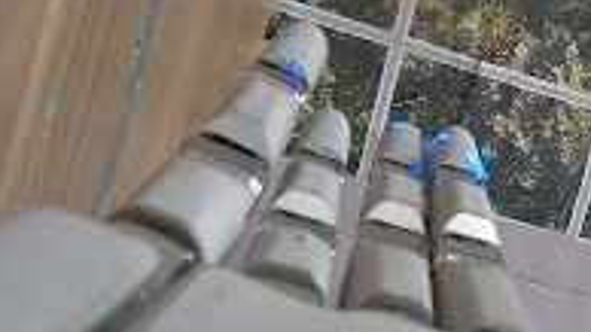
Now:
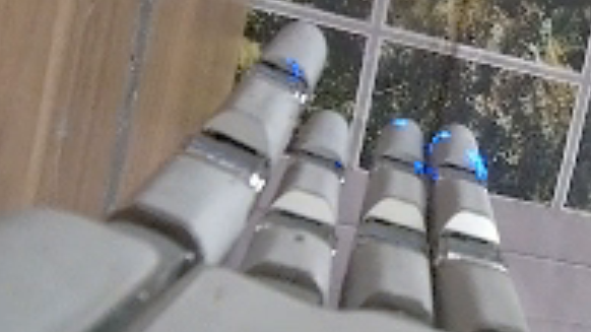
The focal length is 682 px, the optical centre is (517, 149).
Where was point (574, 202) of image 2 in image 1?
[590, 233]
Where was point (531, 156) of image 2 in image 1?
[548, 182]
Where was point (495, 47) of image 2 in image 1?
[518, 67]
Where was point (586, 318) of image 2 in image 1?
out of view
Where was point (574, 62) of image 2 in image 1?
out of view
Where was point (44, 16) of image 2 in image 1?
out of view
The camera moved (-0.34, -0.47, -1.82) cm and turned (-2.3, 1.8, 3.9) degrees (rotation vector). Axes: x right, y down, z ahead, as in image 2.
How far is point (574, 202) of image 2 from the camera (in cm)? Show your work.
In image 1: (590, 233)
Lens distortion: small, but non-square pixels can throw off triangulation
Depth ≈ 65.6 cm
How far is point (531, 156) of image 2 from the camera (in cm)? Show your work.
In image 1: (548, 182)
Lens distortion: small
Corrected for the turn = (548, 182) rotated by (2.3, -1.8, -3.9) degrees = (528, 153)
Disparity in x = 528 - 531 = -3 px, too small to triangulate
Depth ≈ 63.9 cm
